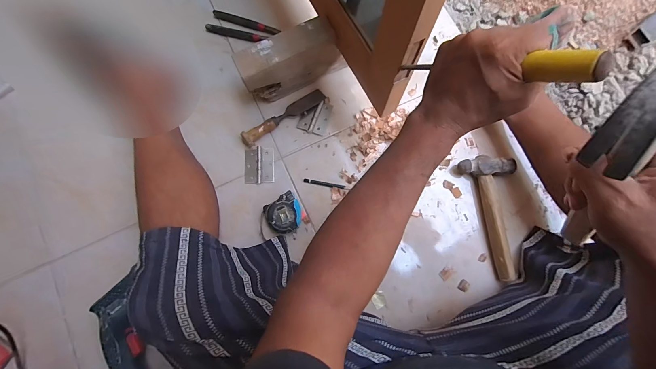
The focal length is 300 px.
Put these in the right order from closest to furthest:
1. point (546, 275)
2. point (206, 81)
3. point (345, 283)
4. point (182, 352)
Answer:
point (345, 283) → point (182, 352) → point (546, 275) → point (206, 81)

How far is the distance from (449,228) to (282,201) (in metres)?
0.34

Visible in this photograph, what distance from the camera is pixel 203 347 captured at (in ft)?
1.26

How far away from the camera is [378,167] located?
0.32 metres

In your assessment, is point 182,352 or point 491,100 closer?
point 491,100

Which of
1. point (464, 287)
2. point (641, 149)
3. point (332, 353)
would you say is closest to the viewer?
point (641, 149)

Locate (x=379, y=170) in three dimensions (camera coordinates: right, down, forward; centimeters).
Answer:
(5.5, -1.5, 31.6)

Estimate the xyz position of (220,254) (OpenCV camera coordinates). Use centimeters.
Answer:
(-17.3, 11.3, 47.6)

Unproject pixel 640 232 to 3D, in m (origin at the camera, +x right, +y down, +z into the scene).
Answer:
(0.249, 0.038, 0.235)

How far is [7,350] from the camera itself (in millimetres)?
529

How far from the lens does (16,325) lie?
54.7 cm

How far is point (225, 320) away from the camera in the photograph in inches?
15.71

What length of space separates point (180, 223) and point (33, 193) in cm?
41.6

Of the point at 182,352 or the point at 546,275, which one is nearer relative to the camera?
the point at 182,352

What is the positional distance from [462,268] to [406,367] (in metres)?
0.27

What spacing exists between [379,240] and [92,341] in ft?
2.04

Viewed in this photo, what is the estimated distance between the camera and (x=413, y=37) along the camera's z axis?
14.45 inches

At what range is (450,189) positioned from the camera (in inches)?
24.14

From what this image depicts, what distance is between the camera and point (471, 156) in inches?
24.74

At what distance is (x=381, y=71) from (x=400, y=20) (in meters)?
0.09

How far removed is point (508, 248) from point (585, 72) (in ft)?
1.40

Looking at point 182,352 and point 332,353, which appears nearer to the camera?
point 332,353

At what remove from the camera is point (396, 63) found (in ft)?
1.37
